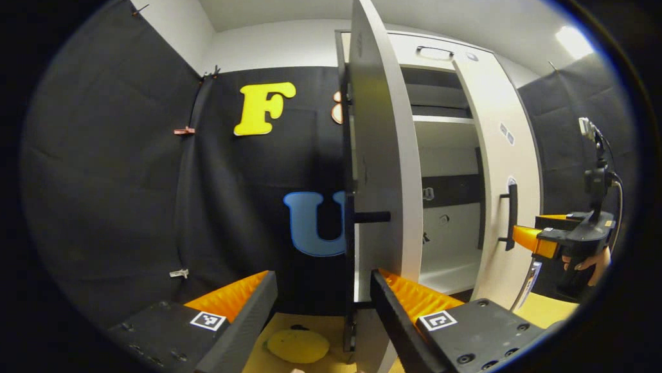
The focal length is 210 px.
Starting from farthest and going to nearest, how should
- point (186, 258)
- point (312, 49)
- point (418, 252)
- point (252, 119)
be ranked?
point (312, 49), point (252, 119), point (186, 258), point (418, 252)

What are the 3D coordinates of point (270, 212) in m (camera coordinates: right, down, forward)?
(-0.256, 0.129, 0.848)

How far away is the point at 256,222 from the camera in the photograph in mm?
831

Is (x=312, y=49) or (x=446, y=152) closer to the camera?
(x=446, y=152)

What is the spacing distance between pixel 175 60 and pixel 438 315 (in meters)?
1.141

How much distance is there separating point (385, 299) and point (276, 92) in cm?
102.9

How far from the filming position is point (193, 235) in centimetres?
71.7

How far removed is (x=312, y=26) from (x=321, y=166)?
152.3 centimetres

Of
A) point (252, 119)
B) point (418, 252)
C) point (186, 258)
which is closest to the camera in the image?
point (418, 252)

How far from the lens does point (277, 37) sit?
4.108 ft

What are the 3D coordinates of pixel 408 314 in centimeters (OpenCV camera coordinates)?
(3.9, 7.4, 8.0)

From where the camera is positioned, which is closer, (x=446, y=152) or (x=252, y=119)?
(x=446, y=152)

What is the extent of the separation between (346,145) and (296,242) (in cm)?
62.9

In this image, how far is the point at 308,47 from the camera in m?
1.234

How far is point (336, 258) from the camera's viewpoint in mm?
878

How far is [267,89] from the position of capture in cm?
87.8

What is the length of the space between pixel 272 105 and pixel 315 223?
654 millimetres

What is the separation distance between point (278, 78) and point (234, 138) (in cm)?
42.8

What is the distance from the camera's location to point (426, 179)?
64.2 cm

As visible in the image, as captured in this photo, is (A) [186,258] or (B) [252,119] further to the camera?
(B) [252,119]

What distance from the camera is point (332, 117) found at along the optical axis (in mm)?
897

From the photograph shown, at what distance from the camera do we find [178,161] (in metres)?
0.704

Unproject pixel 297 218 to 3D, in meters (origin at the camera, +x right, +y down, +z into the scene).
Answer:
(-0.144, 0.160, 0.868)
